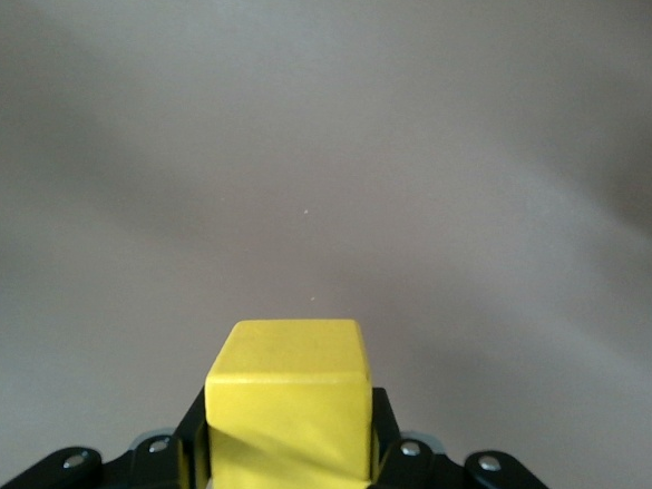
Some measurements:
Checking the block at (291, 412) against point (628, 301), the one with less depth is the block at (291, 412).
